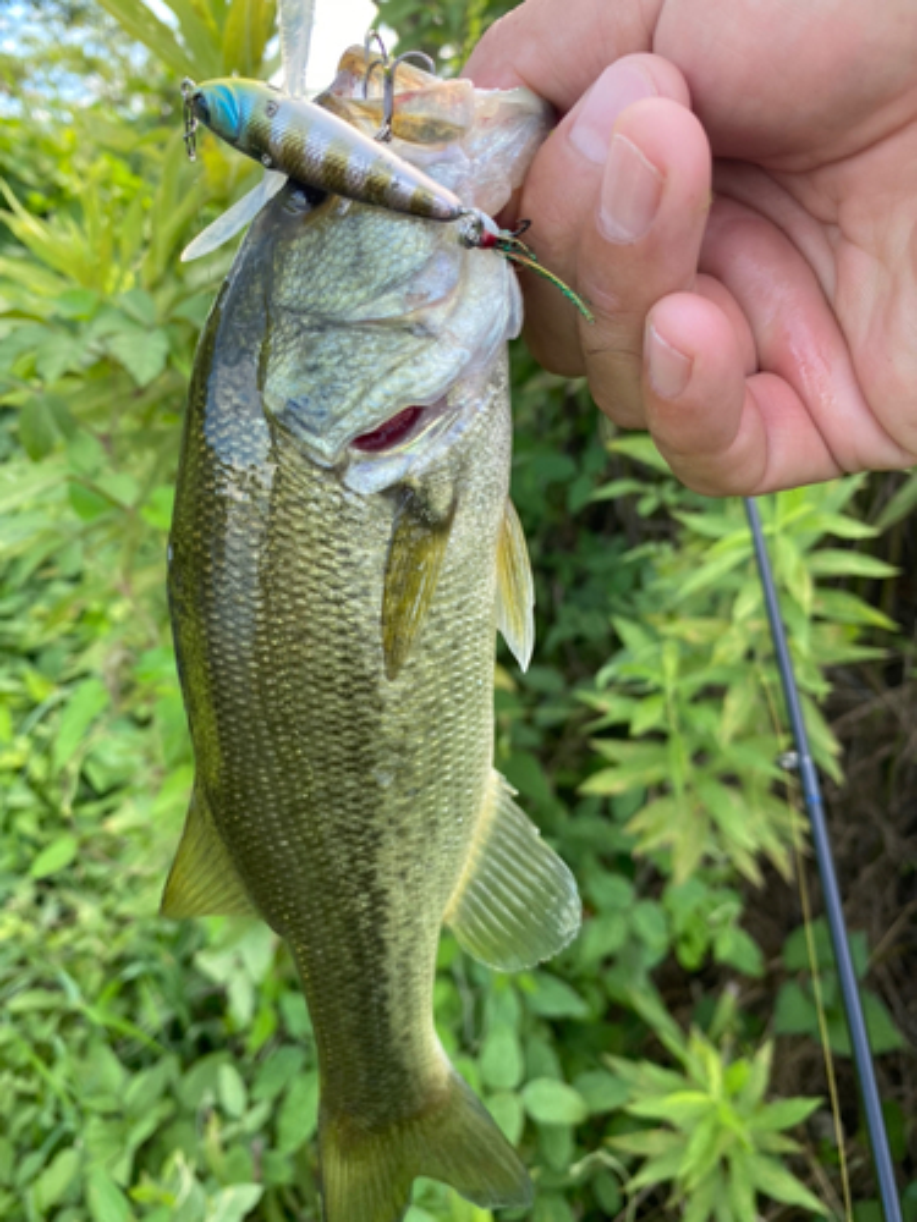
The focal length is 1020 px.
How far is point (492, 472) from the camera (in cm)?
23.4
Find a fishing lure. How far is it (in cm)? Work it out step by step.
Pixel: (348, 155)
Edge pixels: (187, 81), (592, 316)
Apparent size = sqrt((592 - 187)**2 + (316 - 81)**2) = 468 px
True size ~ 9.0 cm
Depth = focal length * true size / apparent size = 1020 * 9.0 / 468 = 19.6 cm
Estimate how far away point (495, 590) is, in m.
0.247
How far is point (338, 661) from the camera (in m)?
0.234
